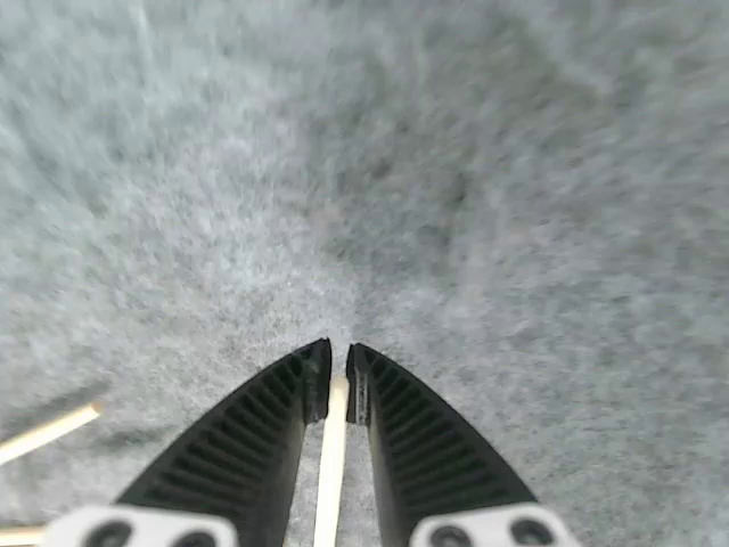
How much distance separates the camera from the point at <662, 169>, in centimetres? 12.5
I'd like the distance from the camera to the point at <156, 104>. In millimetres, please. 130
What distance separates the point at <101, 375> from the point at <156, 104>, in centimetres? 8.8
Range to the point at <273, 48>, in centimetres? 12.3
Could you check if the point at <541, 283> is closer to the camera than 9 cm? nope
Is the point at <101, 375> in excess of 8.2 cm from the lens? yep
